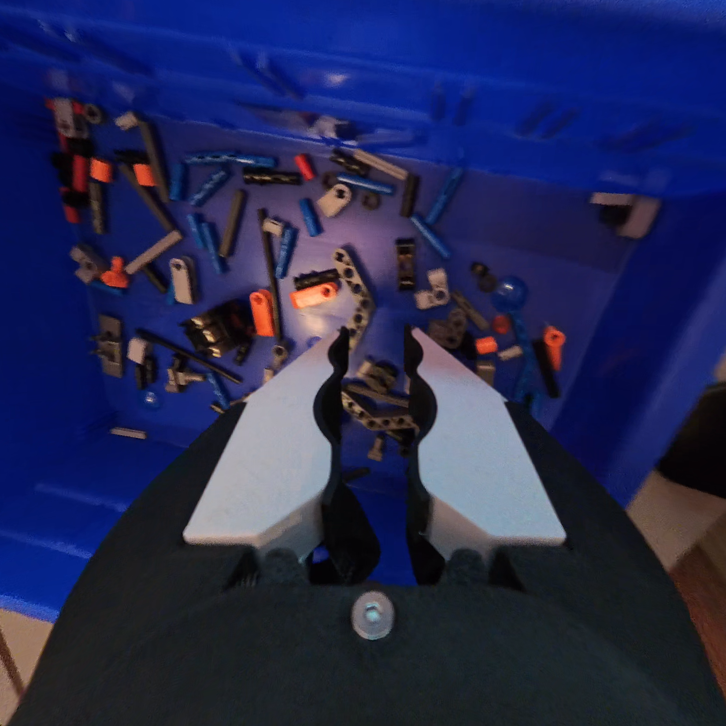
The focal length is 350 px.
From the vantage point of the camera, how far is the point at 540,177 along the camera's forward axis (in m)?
0.14

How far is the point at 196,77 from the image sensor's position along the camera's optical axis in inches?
4.13

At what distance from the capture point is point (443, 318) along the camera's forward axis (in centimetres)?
17.2

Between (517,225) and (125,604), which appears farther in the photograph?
(517,225)

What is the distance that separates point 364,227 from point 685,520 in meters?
0.24

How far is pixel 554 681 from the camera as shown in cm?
4.2

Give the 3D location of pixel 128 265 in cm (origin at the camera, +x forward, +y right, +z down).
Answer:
(19.2, -12.2, -5.1)

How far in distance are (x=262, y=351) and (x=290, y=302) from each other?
3.4 cm

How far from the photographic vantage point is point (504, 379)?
0.586ft

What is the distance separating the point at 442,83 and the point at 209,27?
50 mm

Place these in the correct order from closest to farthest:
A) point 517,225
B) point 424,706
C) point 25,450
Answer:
1. point 424,706
2. point 517,225
3. point 25,450

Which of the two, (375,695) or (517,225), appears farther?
(517,225)

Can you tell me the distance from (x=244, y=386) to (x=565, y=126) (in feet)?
0.61

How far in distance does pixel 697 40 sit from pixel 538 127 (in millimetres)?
42

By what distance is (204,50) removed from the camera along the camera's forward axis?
3.40 inches

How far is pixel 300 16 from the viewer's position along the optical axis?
0.216ft

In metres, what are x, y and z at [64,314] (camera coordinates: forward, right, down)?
(0.193, -0.156, -0.025)

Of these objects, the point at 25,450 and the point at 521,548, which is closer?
the point at 521,548

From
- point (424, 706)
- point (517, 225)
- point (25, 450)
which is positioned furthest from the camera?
point (25, 450)

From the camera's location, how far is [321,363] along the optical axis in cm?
11.1

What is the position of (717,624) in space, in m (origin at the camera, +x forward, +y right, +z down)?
(0.278, 0.293, 0.216)

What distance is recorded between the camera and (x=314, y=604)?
0.05m

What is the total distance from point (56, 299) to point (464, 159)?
0.675 feet
